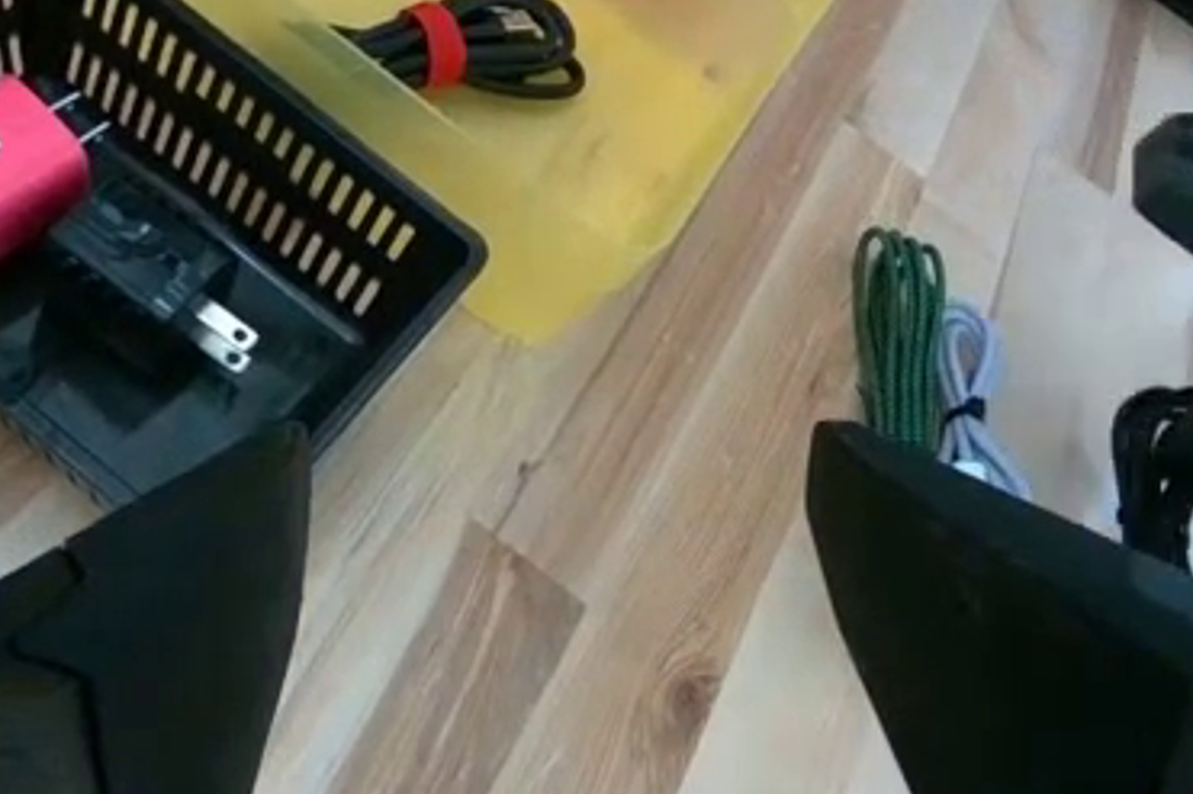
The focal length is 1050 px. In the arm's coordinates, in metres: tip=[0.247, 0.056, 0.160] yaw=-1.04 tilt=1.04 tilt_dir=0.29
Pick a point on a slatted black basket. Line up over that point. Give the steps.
Slatted black basket: at (371, 233)
Where the gripper would land: (242, 789)
Gap right in the image ≈ 0.009 m
Gap up in the image ≈ 0.132 m
Image right, in the arm's axes = (cos(yaw), sin(yaw)) = (cos(-1.04), sin(-1.04)) = (0.506, -0.862)
Image up, in the arm's axes = (-sin(yaw), cos(yaw)) = (0.862, 0.506)
Move = gap right · image right + gap up · image up = 0.009 · (0.506, -0.862) + 0.132 · (0.862, 0.506) = (0.118, 0.059) m
New position = tip + move = (0.247, 0.056) + (0.118, 0.059) = (0.365, 0.115) m
Length of the move = √(0.118² + 0.059²) = 0.132 m
Lined up before the move (within 0.02 m)? 0.132 ≥ 0.02, so no
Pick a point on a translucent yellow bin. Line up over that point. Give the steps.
Translucent yellow bin: at (725, 8)
Where the gripper would land: (242, 789)
Gap right in the image ≈ 0.141 m
Gap up in the image ≈ 0.281 m
Image right, in the arm's axes = (cos(yaw), sin(yaw)) = (cos(-1.04), sin(-1.04)) = (0.506, -0.862)
Image up, in the arm's axes = (-sin(yaw), cos(yaw)) = (0.862, 0.506)
Move = gap right · image right + gap up · image up = 0.141 · (0.506, -0.862) + 0.281 · (0.862, 0.506) = (0.314, 0.021) m
New position = tip + move = (0.247, 0.056) + (0.314, 0.021) = (0.561, 0.077) m
Length of the move = √(0.314² + 0.021²) = 0.315 m
Lined up before the move (within 0.02 m)? 0.315 ≥ 0.02, so no
